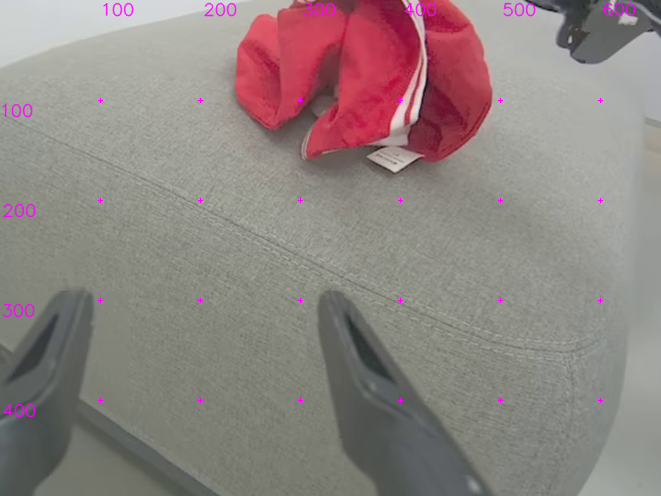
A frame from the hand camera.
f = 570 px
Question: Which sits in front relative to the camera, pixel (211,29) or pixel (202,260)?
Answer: pixel (202,260)

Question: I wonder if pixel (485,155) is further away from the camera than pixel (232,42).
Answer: no

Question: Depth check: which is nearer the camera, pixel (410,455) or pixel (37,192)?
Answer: pixel (410,455)

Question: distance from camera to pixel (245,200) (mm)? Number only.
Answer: 367

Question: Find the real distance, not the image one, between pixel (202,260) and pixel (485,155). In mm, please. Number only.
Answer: 236

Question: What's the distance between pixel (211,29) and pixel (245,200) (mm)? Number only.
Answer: 286

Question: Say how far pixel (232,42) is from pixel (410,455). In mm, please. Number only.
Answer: 515

